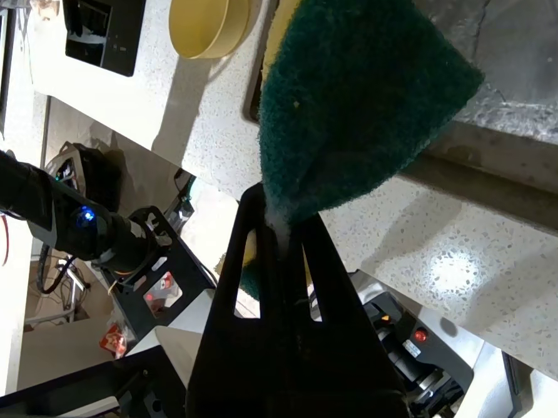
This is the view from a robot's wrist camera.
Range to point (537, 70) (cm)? Around 49.4 cm.
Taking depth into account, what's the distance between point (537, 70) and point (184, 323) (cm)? About 55.2 cm apart.
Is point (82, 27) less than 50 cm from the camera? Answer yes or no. No.
